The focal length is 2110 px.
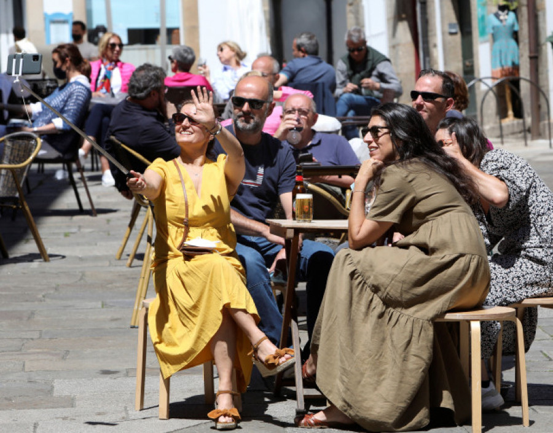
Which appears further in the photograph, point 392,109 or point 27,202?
point 27,202

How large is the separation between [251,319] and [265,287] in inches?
35.7

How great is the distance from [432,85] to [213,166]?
209cm

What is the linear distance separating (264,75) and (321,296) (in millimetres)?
9295

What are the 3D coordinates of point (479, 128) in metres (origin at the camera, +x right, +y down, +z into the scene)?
(0.96, -0.42, 9.95)

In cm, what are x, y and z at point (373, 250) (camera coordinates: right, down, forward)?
(41, 14, 884)

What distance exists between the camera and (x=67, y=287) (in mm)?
15633

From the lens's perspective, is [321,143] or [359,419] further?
[321,143]

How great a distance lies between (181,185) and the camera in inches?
384

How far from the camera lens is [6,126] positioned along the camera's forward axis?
2222 cm

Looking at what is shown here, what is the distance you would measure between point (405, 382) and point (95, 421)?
4.57 ft

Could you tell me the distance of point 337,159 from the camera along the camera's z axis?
13773mm

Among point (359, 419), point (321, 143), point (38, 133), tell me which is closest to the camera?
point (359, 419)

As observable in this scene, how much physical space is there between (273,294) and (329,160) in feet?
11.0

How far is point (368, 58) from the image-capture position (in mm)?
24484

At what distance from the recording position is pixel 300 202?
32.6ft

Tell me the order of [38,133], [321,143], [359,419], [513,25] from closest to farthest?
[359,419], [321,143], [38,133], [513,25]

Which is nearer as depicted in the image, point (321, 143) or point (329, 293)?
point (329, 293)

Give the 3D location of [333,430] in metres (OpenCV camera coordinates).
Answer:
(0.24, 0.89, 8.80)

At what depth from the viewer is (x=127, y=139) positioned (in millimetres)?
14297

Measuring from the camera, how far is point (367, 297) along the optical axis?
28.5ft

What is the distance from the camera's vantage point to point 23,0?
5331cm

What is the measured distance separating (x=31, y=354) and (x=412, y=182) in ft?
11.6
